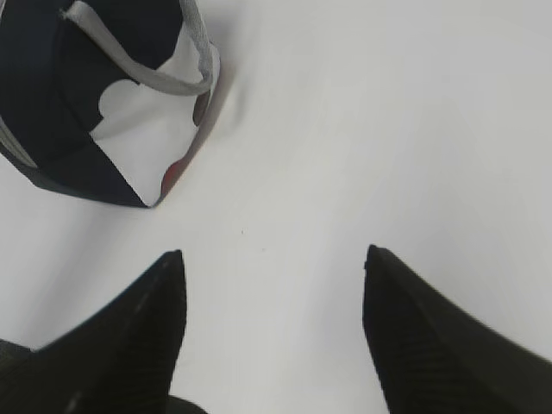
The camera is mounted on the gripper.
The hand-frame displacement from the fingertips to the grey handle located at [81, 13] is 12 centimetres to the left, 6 centimetres up and 21 centimetres forward.
